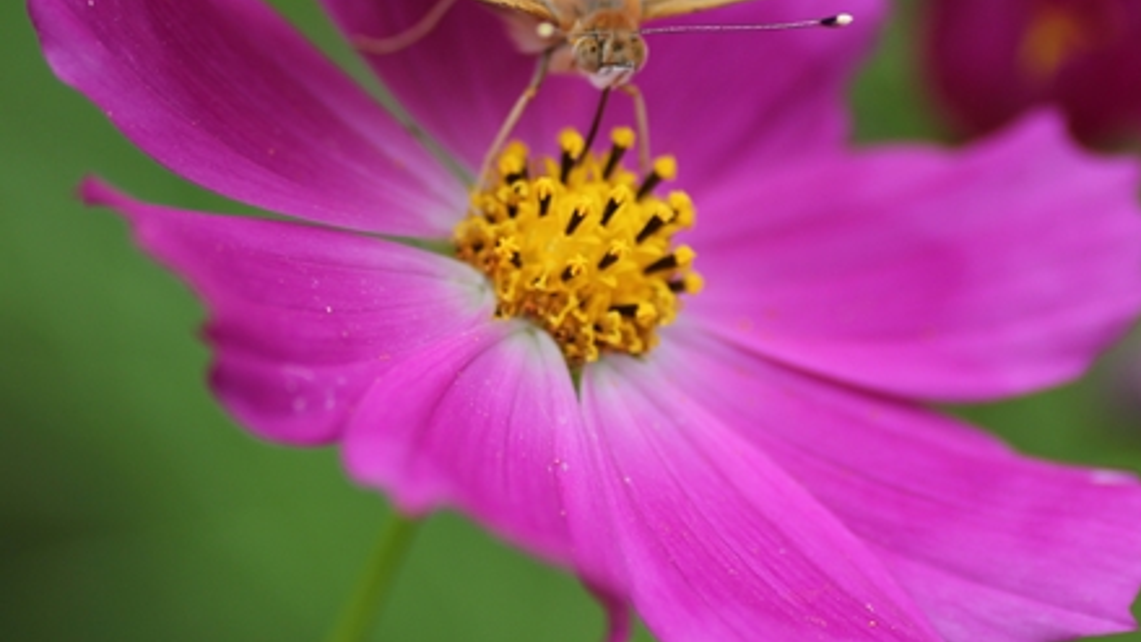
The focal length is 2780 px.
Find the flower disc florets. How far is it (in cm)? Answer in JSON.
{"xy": [580, 245], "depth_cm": 16.6}
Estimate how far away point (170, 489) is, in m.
0.223
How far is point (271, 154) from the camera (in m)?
0.157
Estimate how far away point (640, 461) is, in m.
0.158
